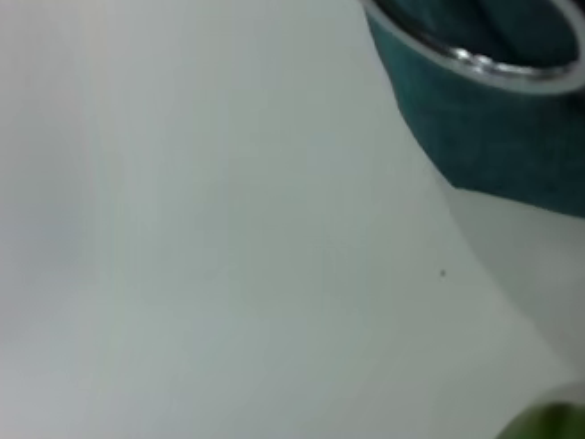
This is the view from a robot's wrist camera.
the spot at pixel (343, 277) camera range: 19.9 cm
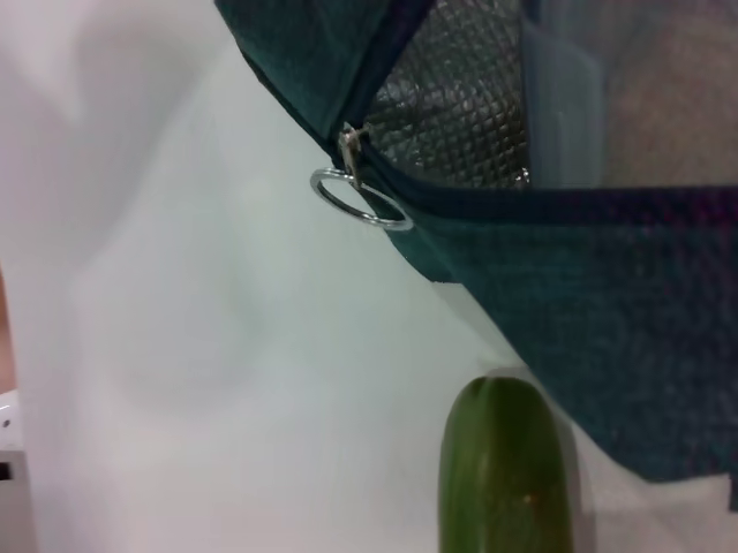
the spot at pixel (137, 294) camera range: 30.4 cm
